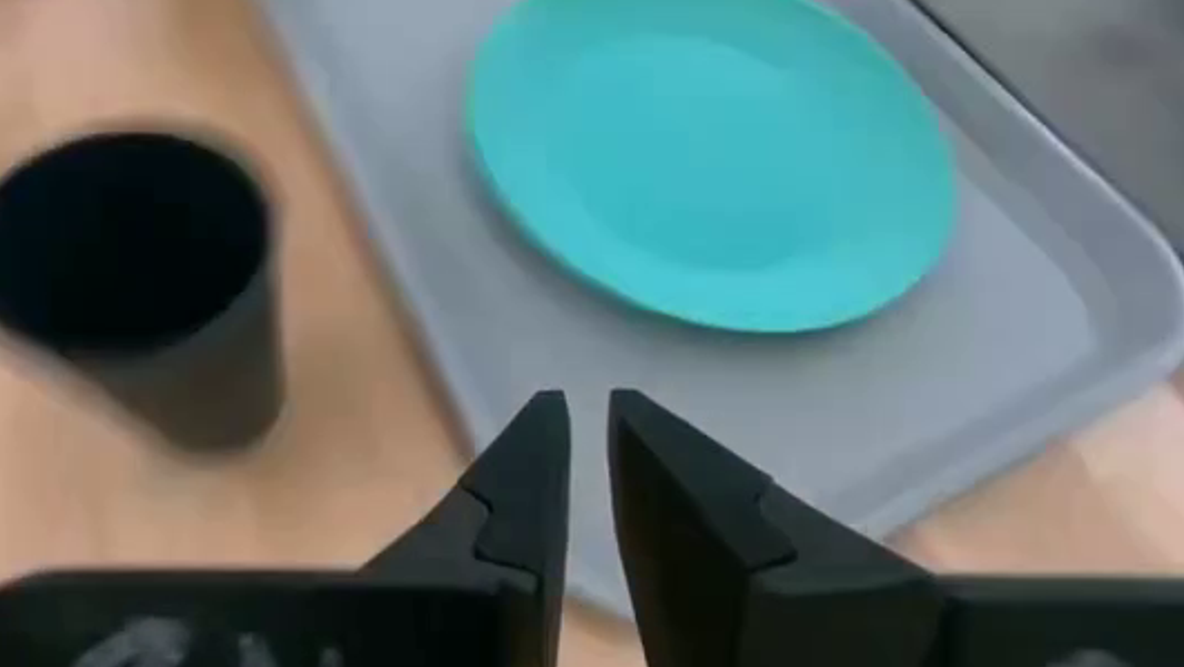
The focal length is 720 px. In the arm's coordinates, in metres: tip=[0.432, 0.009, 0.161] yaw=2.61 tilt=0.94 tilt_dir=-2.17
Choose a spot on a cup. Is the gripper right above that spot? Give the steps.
Cup: at (117, 250)
Where the gripper would land: (491, 640)
Gap right in the image ~ -0.135 m
Gap up in the image ~ 0.107 m
Image right, in the arm's axes = (cos(yaw), sin(yaw)) = (cos(2.61), sin(2.61)) = (-0.862, 0.507)
Image up, in the arm's axes = (-sin(yaw), cos(yaw)) = (-0.507, -0.862)
Move = gap right * image right + gap up * image up = -0.135 * (-0.862, 0.507) + 0.107 * (-0.507, -0.862) = (0.062, -0.161) m
Target = tip + move = (0.432, 0.009) + (0.062, -0.161) = (0.494, -0.152) m
Length of the move = sqrt(0.062**2 + (-0.161)**2) = 0.173 m
Lined up (within 0.02 m)? 0.173 >= 0.02, so no
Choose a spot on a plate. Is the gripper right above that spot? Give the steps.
Plate: at (712, 148)
Where the gripper would land: (491, 640)
Gap right in the image ~ 0.117 m
Gap up in the image ~ 0.253 m
Image right, in the arm's axes = (cos(yaw), sin(yaw)) = (cos(2.61), sin(2.61)) = (-0.862, 0.507)
Image up, in the arm's axes = (-sin(yaw), cos(yaw)) = (-0.507, -0.862)
Move = gap right * image right + gap up * image up = 0.117 * (-0.862, 0.507) + 0.253 * (-0.507, -0.862) = (-0.229, -0.159) m
Target = tip + move = (0.432, 0.009) + (-0.229, -0.159) = (0.203, -0.150) m
Length of the move = sqrt((-0.229)**2 + (-0.159)**2) = 0.279 m
Lined up (within 0.02 m)? 0.279 >= 0.02, so no
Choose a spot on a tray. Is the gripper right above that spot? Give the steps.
Tray: at (884, 409)
Where the gripper would land: (491, 640)
Gap right in the image ~ 0.173 m
Gap up in the image ~ 0.099 m
Image right, in the arm's axes = (cos(yaw), sin(yaw)) = (cos(2.61), sin(2.61)) = (-0.862, 0.507)
Image up, in the arm's axes = (-sin(yaw), cos(yaw)) = (-0.507, -0.862)
Move = gap right * image right + gap up * image up = 0.173 * (-0.862, 0.507) + 0.099 * (-0.507, -0.862) = (-0.199, 0.002) m
Target = tip + move = (0.432, 0.009) + (-0.199, 0.002) = (0.233, 0.011) m
Length of the move = sqrt((-0.199)**2 + 0.002**2) = 0.199 m
Lined up (within 0.02 m)? 0.199 >= 0.02, so no
